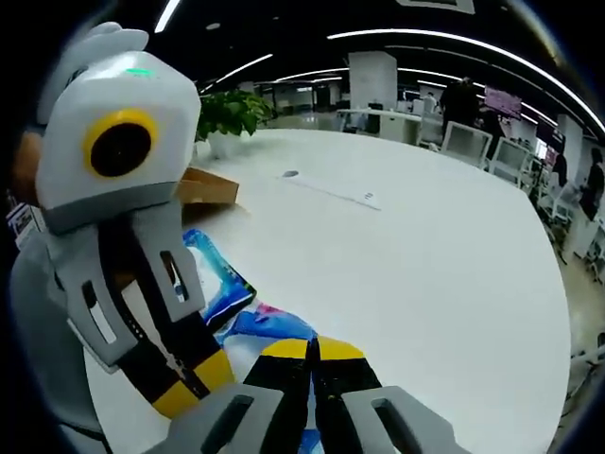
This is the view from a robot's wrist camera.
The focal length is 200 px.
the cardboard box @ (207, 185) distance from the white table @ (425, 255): 35.7 cm
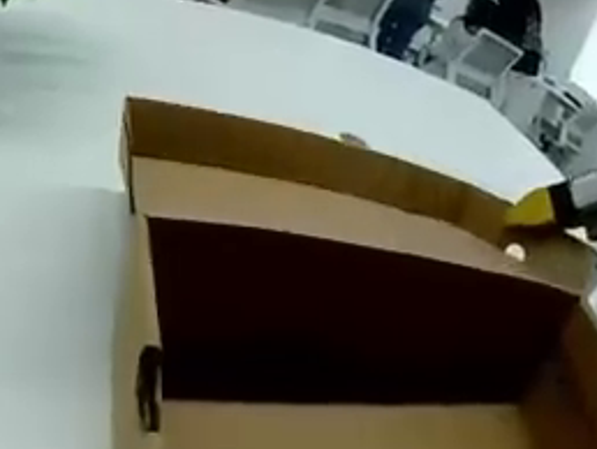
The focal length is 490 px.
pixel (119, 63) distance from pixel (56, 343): 41.4 cm
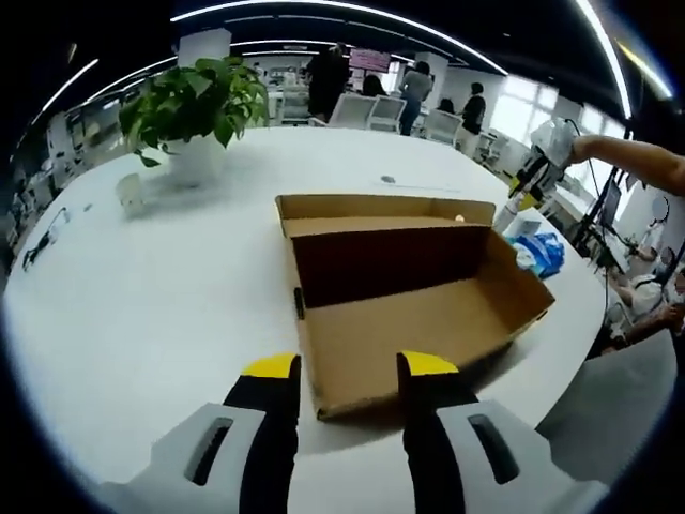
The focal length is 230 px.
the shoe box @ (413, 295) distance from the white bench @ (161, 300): 34.1 cm
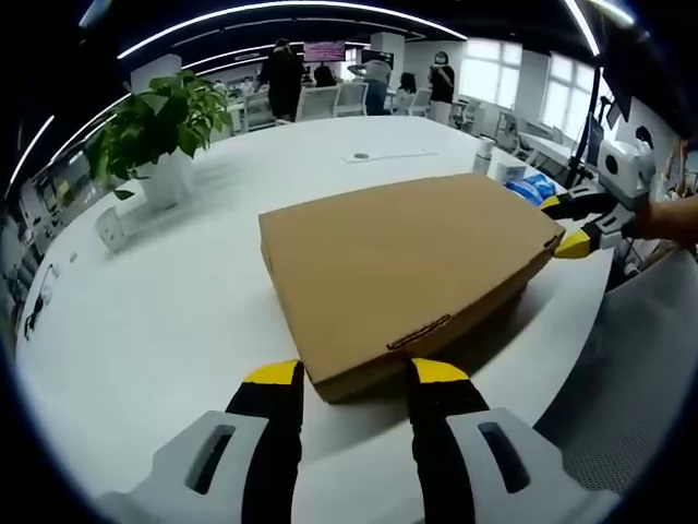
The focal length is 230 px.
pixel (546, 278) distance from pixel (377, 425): 31.1 cm
